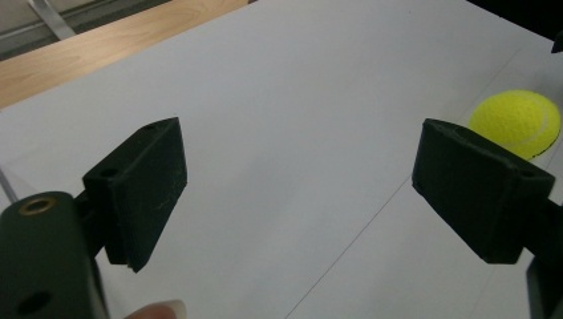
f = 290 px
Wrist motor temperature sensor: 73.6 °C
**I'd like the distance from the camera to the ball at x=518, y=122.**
23.9 centimeters.

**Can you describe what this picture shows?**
A gripper's two open jaws are held over a white surface, with a tennis ball partly hidden behind the right jaw and a strip of light wood at the upper left.

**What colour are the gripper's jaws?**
The gripper's jaws are black.

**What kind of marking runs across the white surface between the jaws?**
A thin, dark straight line

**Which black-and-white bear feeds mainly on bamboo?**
The giant panda

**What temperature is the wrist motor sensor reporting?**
73.6 °C

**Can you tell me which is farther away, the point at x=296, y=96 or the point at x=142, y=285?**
The point at x=296, y=96.

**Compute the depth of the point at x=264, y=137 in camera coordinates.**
27.0 centimeters.

